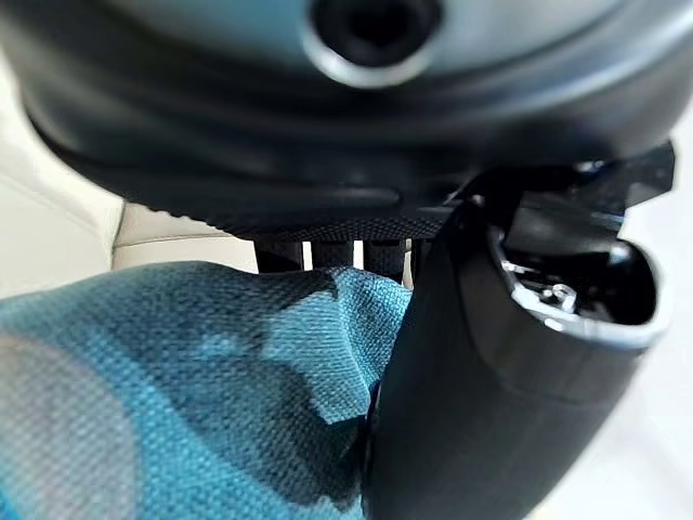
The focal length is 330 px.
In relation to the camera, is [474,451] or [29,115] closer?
[29,115]

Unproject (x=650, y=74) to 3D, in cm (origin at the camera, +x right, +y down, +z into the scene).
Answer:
(4.8, -3.3, 5.4)

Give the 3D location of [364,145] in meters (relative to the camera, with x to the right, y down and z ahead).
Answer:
(0.000, -0.024, 0.062)

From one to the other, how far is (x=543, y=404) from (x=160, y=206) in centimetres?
9.3

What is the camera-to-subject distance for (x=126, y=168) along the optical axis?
66mm

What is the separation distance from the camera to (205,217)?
76mm

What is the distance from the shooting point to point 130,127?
60 millimetres

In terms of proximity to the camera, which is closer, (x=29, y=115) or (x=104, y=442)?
(x=29, y=115)

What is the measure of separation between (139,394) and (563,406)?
4.02 inches

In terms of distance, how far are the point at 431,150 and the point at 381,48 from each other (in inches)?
0.73

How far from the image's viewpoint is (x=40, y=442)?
2.97 inches

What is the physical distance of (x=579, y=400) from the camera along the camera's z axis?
0.068m

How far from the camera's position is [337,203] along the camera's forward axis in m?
0.075

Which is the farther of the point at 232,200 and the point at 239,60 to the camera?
the point at 232,200

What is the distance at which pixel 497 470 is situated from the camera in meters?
0.081

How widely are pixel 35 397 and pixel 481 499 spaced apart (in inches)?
4.53

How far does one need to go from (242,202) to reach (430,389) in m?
0.062

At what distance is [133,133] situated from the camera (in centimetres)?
6.1

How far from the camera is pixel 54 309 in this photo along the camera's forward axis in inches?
3.67

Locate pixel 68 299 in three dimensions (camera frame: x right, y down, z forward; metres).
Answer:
(-0.085, 0.008, 0.095)
